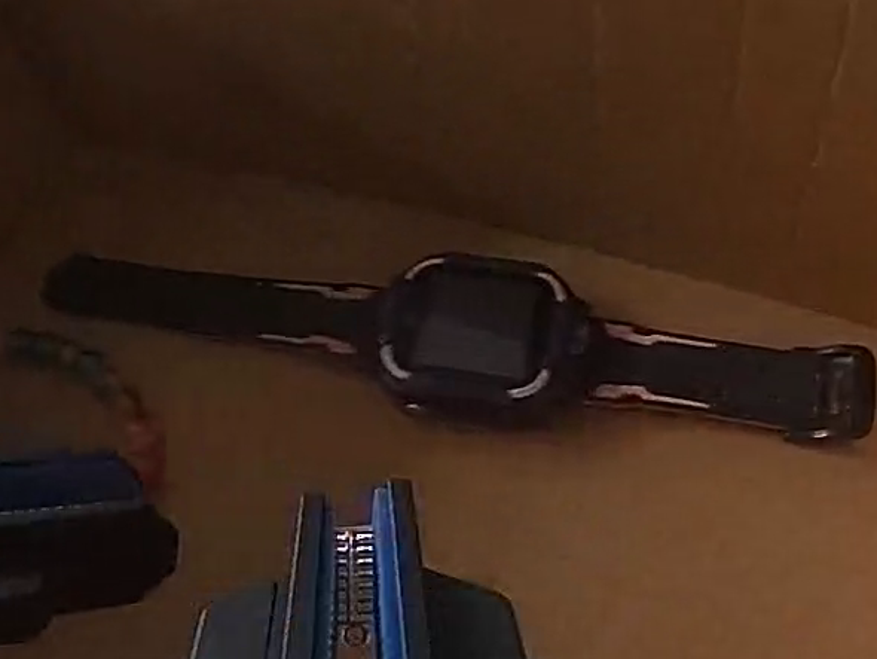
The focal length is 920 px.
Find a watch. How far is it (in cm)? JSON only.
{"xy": [485, 338], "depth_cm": 21.5}
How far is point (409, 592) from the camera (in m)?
0.094
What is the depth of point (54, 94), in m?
0.287
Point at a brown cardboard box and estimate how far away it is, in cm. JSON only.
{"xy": [740, 130], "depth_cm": 17.6}
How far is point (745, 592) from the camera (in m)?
0.183
